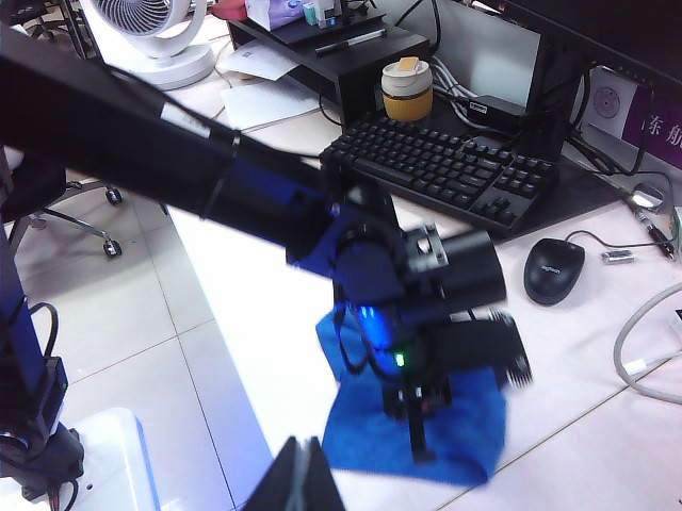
1. Depth of the surface at (230, 378) from the viewer? I need it in cm. A rough figure will do. Digits only.
155
2. Say the depth of the surface at (156, 232). I need it in cm. A rough figure will do. Digits only.
216
3. The surface at (208, 237) vs the surface at (112, 217), which is nearer the lens?
surface at (208, 237)
4. What's the range from the camera to the surface at (649, 61)? I need it in cm. A rough figure will do. Digits only.
45
